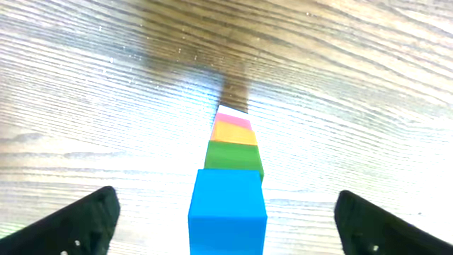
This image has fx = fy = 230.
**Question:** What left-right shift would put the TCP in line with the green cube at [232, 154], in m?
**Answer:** right 0.001

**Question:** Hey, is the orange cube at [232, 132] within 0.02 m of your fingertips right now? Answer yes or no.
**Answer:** No.

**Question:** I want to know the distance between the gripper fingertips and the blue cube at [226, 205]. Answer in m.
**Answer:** 0.009

